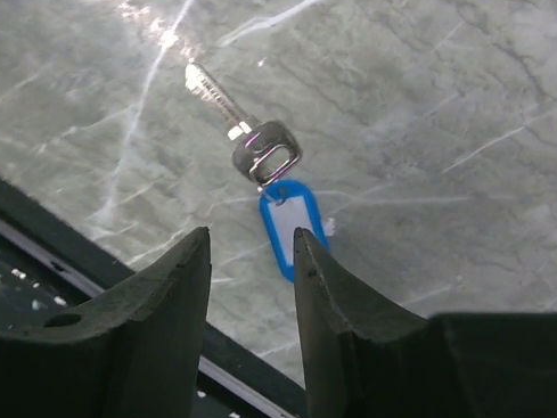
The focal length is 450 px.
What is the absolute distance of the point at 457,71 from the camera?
152mm

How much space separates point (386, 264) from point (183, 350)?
10.4 centimetres

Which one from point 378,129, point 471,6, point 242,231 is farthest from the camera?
point 242,231

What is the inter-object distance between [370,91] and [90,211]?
0.125 meters

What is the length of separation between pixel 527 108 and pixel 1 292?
9.36 inches

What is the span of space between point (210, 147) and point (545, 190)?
0.415 ft

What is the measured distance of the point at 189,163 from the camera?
176 millimetres

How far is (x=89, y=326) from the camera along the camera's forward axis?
2.83 inches

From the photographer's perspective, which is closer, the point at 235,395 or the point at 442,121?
the point at 442,121

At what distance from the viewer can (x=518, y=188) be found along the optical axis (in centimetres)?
16.8

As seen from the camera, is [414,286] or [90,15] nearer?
[90,15]

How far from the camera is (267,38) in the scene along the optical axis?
0.153 metres

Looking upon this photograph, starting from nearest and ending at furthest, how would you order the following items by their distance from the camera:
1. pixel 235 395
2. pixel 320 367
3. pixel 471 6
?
1. pixel 320 367
2. pixel 471 6
3. pixel 235 395

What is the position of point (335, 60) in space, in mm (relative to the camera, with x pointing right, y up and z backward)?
(20, 52, -154)

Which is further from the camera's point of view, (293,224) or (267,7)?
(293,224)

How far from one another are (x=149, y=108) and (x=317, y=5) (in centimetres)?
7.2

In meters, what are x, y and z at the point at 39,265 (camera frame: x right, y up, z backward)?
(-0.112, -0.027, -0.208)

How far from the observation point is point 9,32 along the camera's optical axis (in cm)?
15.9

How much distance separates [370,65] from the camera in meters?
0.154

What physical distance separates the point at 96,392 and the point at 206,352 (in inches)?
6.69

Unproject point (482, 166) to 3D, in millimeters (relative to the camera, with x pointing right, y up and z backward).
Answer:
(75, 16, -166)

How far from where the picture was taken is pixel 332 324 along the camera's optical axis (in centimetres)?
7.4

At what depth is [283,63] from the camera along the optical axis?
15.6 centimetres
